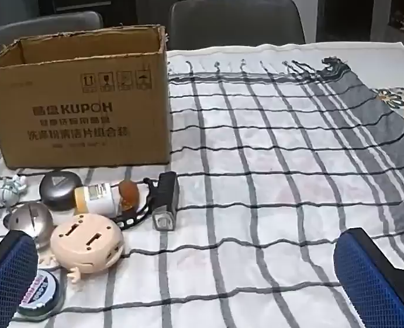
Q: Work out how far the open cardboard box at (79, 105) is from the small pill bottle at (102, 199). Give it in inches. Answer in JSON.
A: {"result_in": 4.7}
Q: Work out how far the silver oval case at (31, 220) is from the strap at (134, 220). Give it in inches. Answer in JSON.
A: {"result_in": 4.3}
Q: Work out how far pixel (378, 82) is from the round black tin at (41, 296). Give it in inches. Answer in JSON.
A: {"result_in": 28.0}
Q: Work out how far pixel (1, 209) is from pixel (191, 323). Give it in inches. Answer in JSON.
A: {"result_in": 10.6}
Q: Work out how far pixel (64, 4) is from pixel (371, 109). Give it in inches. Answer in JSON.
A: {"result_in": 132.7}
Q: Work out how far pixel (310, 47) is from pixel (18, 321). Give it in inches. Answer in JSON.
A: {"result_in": 34.1}
